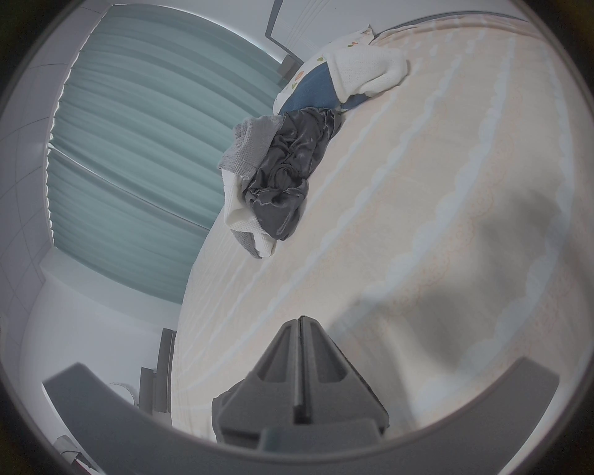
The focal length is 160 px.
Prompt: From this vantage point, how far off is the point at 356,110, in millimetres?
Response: Seen from the camera, the point at 356,110 lies at a depth of 232 mm.

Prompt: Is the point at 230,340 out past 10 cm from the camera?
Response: Yes

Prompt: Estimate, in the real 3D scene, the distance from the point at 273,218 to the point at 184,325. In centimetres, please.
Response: The distance of the point at 273,218 from the point at 184,325 is about 94.5 cm.

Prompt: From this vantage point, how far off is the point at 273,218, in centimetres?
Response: Seen from the camera, the point at 273,218 lies at a depth of 22.3 cm.

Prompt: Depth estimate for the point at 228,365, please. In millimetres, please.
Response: The point at 228,365 appears at a camera distance of 225 mm.

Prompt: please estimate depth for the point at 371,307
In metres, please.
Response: The point at 371,307 sits 0.107 m from the camera.

